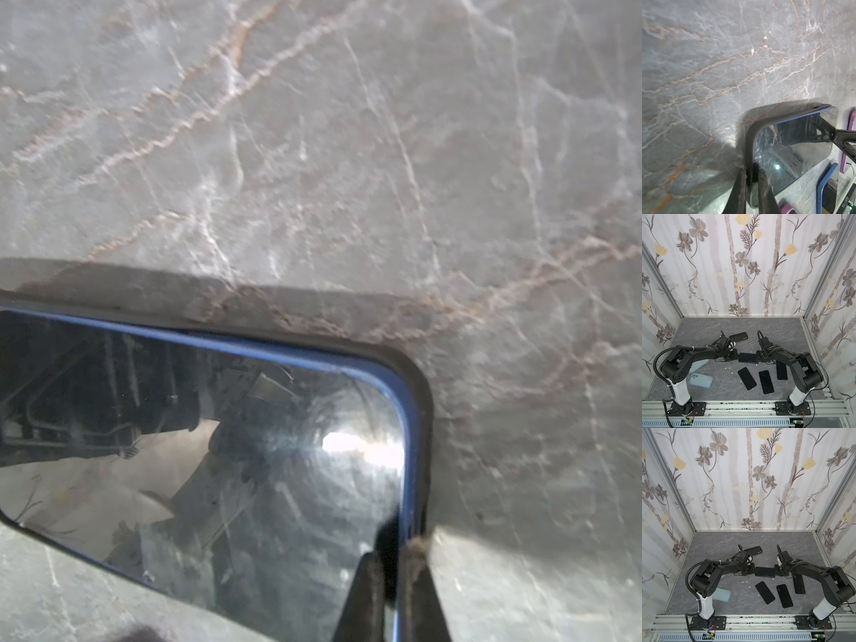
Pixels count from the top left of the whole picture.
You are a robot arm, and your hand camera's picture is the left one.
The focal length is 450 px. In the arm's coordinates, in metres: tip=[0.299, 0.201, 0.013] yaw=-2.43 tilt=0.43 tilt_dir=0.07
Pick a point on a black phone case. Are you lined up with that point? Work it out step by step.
Black phone case: pixel (423, 425)
Where the gripper would land: (408, 526)
Gap right in the picture ≈ 0.004 m
Gap up in the picture ≈ 0.026 m
Picture right, in the arm's axes = (cos(yaw), sin(yaw)) = (cos(-2.43), sin(-2.43)) = (-0.757, -0.653)
Picture up, in the arm's axes = (-sin(yaw), cos(yaw)) = (0.653, -0.757)
Move = gap right * picture right + gap up * picture up = 0.004 * (-0.757, -0.653) + 0.026 * (0.653, -0.757) = (0.014, -0.022) m
Goal = tip + move = (0.299, 0.201) + (0.014, -0.022) = (0.313, 0.179) m
Distance to move = sqrt(0.014^2 + (-0.022)^2) = 0.026 m
Lined up (within 0.02 m)? 0.026 >= 0.02, so no
